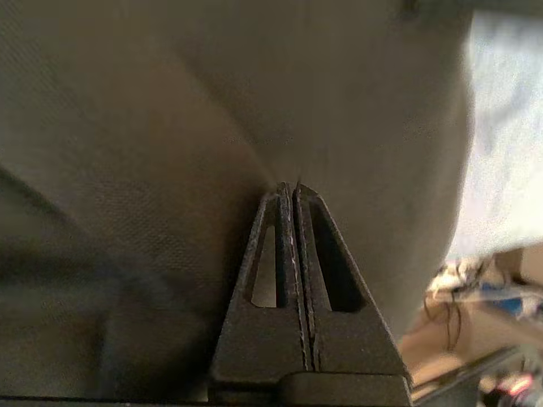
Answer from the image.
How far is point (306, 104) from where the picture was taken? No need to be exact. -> The camera is 19 centimetres from point (306, 104).
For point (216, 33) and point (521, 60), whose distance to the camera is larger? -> Point (521, 60), it's more distant.
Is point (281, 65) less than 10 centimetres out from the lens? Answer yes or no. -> no
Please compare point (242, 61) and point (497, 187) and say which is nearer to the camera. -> Point (242, 61) sits closer.
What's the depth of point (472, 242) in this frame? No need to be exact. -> I'd say 39 centimetres.
